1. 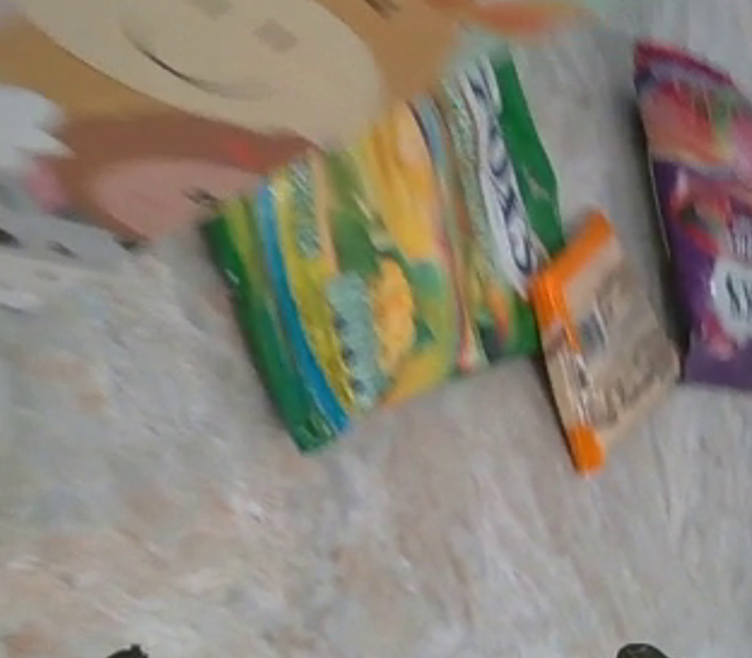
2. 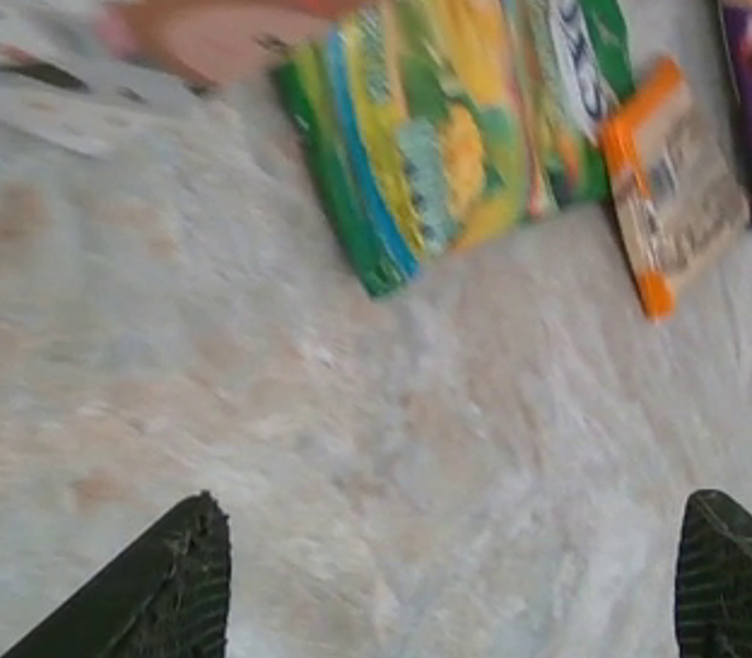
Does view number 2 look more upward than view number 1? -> no
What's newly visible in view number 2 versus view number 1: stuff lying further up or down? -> down
